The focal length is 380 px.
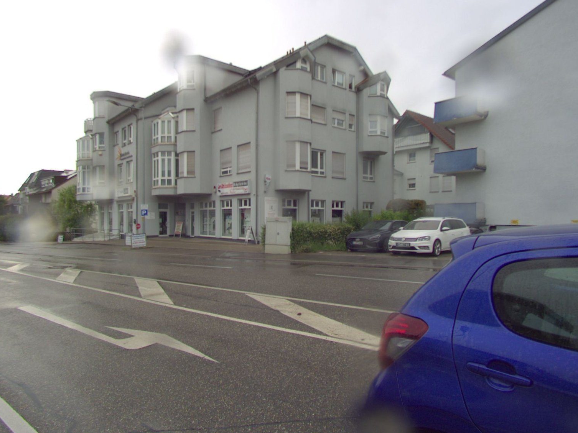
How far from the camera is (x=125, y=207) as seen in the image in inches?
1162

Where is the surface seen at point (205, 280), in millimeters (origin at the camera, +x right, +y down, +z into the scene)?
(-2132, 1590, 9611)

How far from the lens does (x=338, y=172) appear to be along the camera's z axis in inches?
1054

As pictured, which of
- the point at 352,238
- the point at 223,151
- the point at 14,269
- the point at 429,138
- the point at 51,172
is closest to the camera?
the point at 14,269

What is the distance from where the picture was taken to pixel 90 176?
32700 mm

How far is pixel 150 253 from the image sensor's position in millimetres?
19052

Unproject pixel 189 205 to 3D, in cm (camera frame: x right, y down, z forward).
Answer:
(-753, -81, 2840)

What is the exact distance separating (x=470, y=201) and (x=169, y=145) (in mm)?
19250

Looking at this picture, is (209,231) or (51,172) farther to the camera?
(51,172)

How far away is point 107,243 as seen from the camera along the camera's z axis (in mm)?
26538

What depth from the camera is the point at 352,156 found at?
90.8 feet

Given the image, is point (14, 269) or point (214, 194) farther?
point (214, 194)

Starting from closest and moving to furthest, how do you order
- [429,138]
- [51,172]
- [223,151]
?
1. [223,151]
2. [429,138]
3. [51,172]

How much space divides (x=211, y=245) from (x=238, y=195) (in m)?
3.44

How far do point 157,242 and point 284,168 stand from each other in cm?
1054

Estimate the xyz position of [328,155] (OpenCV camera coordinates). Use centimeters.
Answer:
(263, -393, 2592)

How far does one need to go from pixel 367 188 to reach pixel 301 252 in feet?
45.1

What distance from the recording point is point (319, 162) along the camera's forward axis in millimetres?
25489

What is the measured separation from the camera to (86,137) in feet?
109

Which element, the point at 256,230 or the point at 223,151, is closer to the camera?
the point at 256,230

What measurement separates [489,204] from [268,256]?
1187 cm

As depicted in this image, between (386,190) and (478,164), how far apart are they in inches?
423

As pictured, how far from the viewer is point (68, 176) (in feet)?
197
